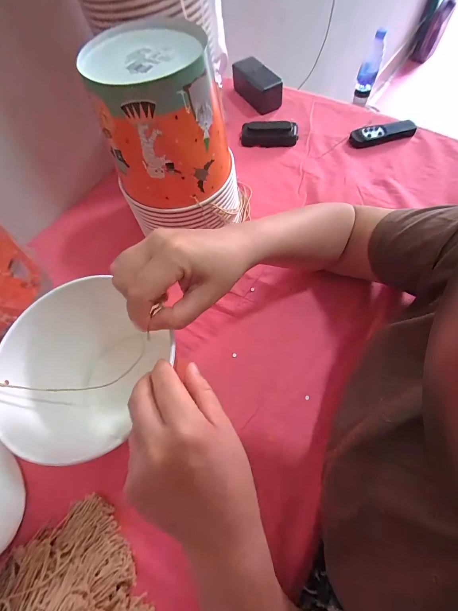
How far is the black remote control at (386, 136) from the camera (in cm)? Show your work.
Opposite edges: (348, 141), (416, 126)
Physical span parallel to the image plane ≈ 12.8 cm
Span in the image = √((416 − 348)² + (141 − 126)²) = 70 px
Focal length ≈ 280 px
Depth = focal length × physical span / span in the image = 280 × 12.8 / 70 = 51.2 cm
